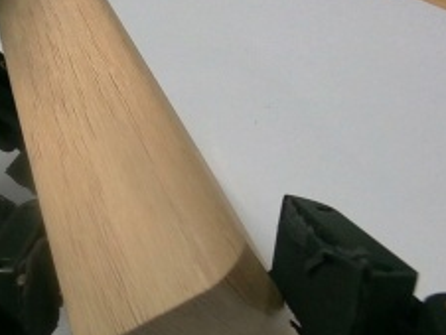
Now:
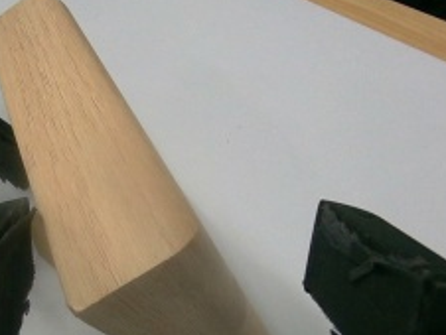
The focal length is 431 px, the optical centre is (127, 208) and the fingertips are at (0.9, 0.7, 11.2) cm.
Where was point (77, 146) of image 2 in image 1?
[91, 136]
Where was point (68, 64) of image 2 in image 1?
[82, 32]
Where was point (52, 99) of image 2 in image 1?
[63, 76]
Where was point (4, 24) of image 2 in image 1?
out of view
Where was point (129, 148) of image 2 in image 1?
[155, 140]
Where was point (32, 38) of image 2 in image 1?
[43, 2]
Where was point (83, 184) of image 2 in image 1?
[97, 184]
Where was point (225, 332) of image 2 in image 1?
out of view
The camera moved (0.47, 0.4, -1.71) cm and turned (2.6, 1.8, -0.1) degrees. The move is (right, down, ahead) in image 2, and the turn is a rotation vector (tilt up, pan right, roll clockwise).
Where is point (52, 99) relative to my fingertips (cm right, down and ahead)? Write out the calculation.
Match in image 1: (63, 76)
Lens distortion: small
Corrected for the turn = (63, 76) rotated by (-2.6, -1.8, 0.1) degrees = (50, 96)
Parallax in y = 96 - 99 = -3 px, too small to triangulate
Depth by eye ~ 11.8 cm
Right of the camera = (x - centre x) * depth / focal length = (52 - 127) * 11.8 / 431 = -2.1 cm
Down from the camera = (y - centre y) * depth / focal length = (99 - 208) * 11.8 / 431 = -3.0 cm
From the fingertips = (right, down, depth) - fingertips = (-2.1, -3.0, 11.8) - (0.9, 0.7, 11.2) = (-3.0, -3.7, 0.6) cm
Between the fingers? no
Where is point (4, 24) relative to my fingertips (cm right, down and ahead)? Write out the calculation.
Match in image 1: out of view, so can't triangulate
Depth by eye ~ 15.0 cm
Right of the camera = (x - centre x) * depth / focal length = (4 - 127) * 15.0 / 431 = -4.3 cm
Down from the camera = (y - centre y) * depth / focal length = (24 - 208) * 15.0 / 431 = -6.4 cm
From the fingertips = (right, down, depth) - fingertips = (-4.3, -6.4, 15.0) - (0.9, 0.7, 11.2) = (-5.2, -7.1, 3.8) cm
Between the fingers? no
